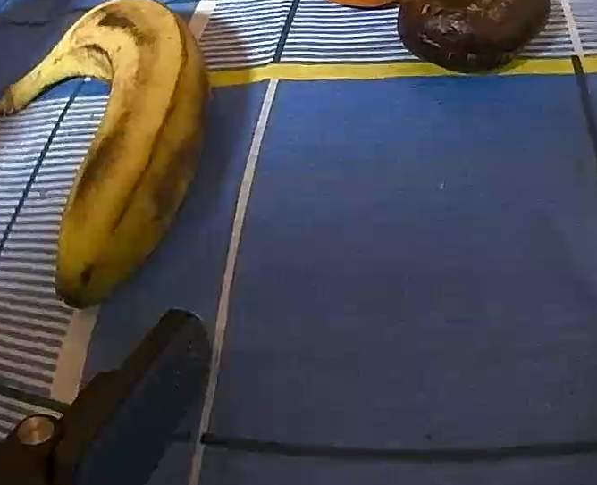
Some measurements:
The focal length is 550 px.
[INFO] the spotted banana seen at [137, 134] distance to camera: 13 cm.
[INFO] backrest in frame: NO.
